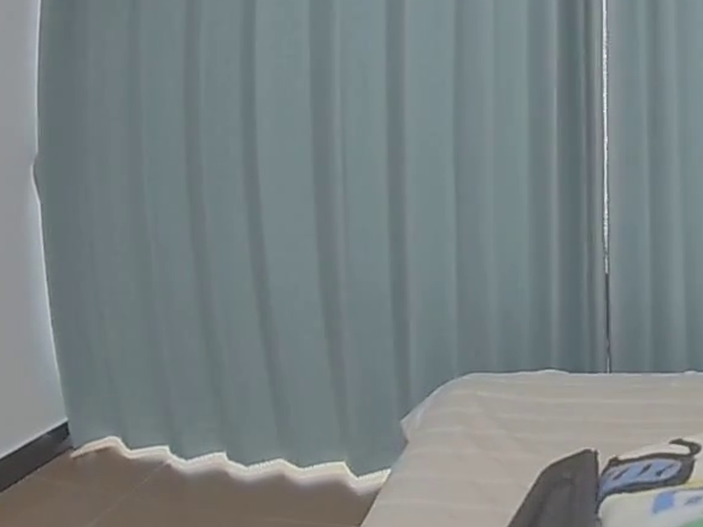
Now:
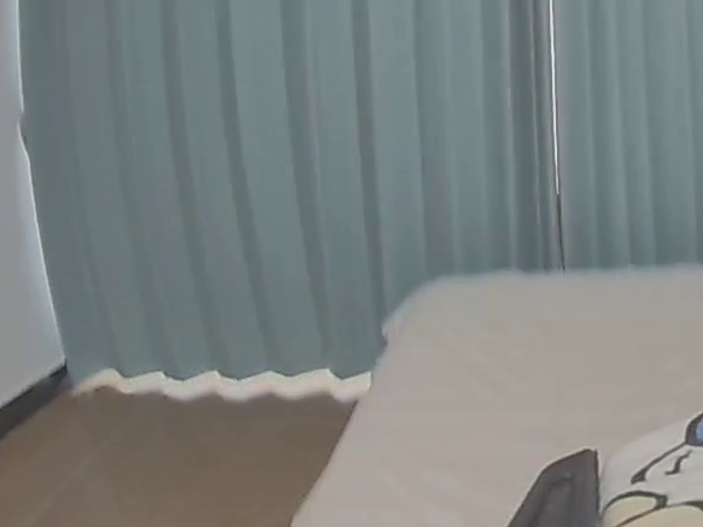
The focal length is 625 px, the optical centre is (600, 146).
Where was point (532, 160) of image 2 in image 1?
[579, 236]
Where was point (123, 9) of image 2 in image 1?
[144, 51]
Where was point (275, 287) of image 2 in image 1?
[290, 361]
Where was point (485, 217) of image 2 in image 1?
[525, 291]
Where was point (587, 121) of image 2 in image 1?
[643, 193]
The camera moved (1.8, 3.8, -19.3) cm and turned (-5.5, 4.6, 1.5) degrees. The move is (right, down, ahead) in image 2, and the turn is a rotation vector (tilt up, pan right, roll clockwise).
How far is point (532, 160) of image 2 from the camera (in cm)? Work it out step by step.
Match in image 1: (579, 236)
Lens distortion: small
With the camera's turn undone = (579, 236) rotated by (5.5, -4.6, -1.5) degrees = (530, 177)
Parallax in y = 177 - 160 = 17 px
Pixels from centre = 177 - 146 = 31 px
Depth = (focal length × move down - pixels from centre × move ahead) / parallax = (625 × 3.8 - 31 × (-19.3)) / 17 = (2375 - (-598.3)) / 17 = 2973.3 / 17 = 174.9 cm
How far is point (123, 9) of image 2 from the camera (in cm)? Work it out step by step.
Match in image 1: (144, 51)
Lens distortion: too large to triangulate
Depth ≈ 154.8 cm
